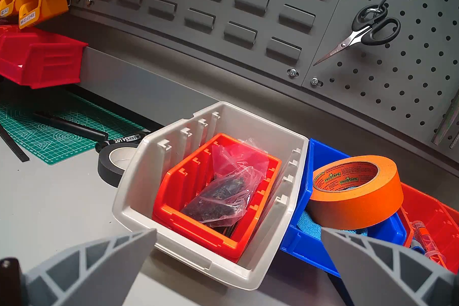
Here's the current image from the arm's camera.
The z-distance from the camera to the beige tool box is 21 cm.
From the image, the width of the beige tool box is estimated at 15 cm.
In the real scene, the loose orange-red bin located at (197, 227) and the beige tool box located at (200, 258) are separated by 4 cm, point to point.
